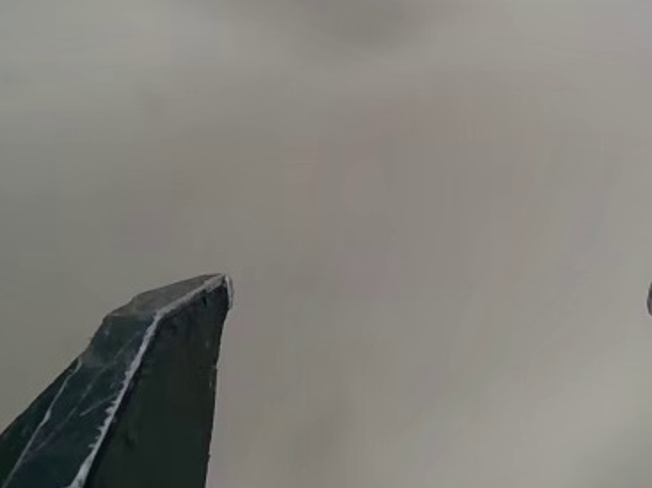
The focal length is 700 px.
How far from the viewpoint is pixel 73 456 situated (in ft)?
0.20

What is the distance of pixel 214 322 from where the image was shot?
3.83 inches

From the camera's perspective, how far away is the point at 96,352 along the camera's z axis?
0.07 meters

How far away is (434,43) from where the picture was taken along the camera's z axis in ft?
0.75

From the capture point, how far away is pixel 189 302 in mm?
88

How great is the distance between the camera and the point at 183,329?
3.31 inches

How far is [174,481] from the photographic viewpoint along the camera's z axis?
79 millimetres

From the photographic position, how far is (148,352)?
74 millimetres

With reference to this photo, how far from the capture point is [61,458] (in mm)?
63
